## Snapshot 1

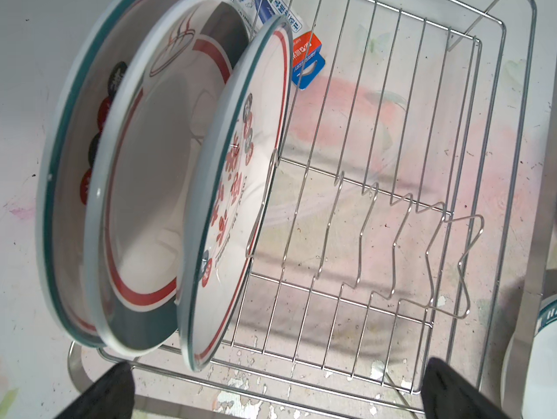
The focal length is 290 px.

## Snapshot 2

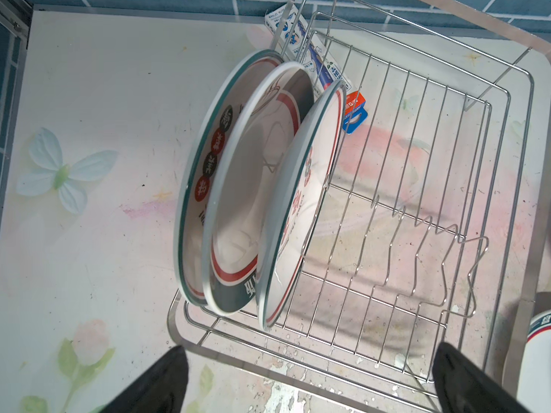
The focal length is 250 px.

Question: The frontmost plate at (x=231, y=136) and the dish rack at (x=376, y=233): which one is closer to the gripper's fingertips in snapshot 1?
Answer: frontmost plate

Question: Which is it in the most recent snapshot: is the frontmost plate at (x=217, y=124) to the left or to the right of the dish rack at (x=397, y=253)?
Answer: left

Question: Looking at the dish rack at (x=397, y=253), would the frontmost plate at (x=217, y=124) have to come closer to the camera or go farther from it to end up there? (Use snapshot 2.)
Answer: farther

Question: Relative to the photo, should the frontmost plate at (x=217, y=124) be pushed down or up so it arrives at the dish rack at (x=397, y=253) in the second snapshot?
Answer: down

